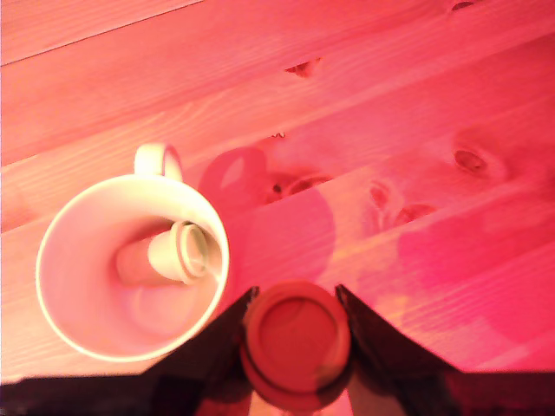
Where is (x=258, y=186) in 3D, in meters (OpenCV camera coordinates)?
(-0.014, -0.017, 0.264)

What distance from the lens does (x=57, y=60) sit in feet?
0.963

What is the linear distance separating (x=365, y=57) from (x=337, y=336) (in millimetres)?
254

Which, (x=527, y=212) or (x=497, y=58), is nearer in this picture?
(x=527, y=212)

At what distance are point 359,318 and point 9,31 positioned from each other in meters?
0.347

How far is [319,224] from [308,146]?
0.186ft

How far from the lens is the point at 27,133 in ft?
0.906

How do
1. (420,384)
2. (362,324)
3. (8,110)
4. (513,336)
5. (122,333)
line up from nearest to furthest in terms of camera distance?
(420,384)
(362,324)
(122,333)
(513,336)
(8,110)

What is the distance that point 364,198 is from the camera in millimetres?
262

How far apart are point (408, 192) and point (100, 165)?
210 mm

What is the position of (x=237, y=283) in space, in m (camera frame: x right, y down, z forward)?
(-0.027, 0.046, 0.245)

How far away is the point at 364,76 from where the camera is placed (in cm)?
28.9

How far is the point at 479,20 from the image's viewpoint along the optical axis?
0.994ft

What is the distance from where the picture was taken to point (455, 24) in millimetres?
302

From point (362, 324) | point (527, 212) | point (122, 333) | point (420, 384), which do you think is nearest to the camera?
point (420, 384)

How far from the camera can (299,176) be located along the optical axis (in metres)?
0.266

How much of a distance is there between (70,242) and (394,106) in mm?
224

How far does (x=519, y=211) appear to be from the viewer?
25.9cm

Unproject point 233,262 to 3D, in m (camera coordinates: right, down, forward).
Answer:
(-0.030, 0.032, 0.249)

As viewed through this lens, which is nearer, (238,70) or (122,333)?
(122,333)

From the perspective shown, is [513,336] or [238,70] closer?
[513,336]

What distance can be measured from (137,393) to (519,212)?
0.271 m

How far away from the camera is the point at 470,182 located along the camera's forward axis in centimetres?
26.5
